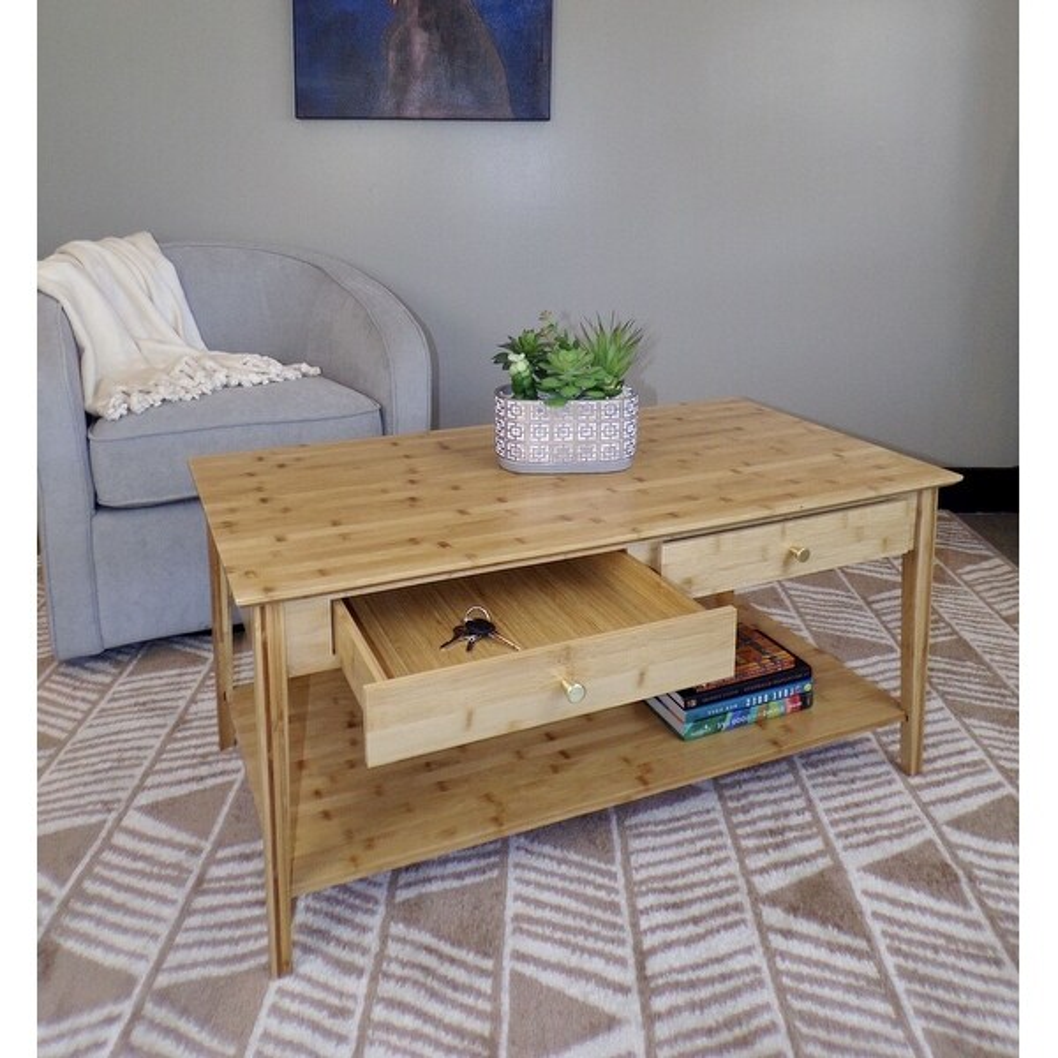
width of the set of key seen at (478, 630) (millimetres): 61
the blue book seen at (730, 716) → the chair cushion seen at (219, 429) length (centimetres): 110.3
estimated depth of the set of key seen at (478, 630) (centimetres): 235.2
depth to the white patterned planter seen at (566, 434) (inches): 101.3
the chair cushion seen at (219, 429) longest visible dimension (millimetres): 527
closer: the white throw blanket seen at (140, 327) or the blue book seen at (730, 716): blue book
